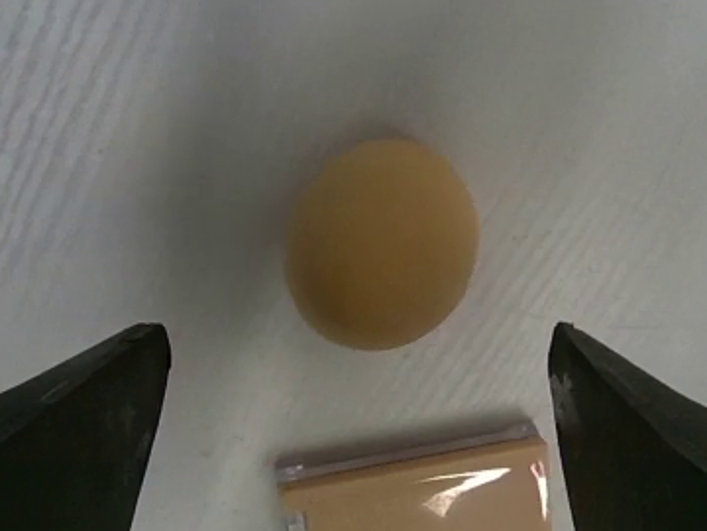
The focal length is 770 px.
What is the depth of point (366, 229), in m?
0.15
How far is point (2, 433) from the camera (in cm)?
9.1
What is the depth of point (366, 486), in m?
0.19
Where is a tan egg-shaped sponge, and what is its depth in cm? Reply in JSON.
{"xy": [383, 225], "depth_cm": 14.9}
